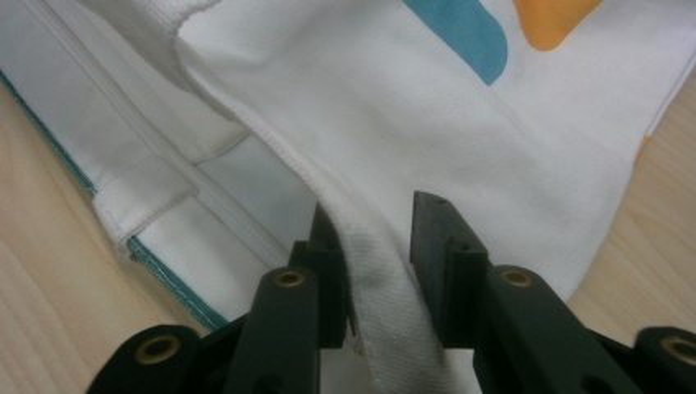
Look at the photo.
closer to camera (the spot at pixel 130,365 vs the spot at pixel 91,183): The spot at pixel 130,365
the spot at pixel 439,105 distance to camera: 15.6 centimeters
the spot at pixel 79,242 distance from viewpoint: 12.7 centimeters
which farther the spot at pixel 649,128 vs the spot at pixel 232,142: The spot at pixel 649,128
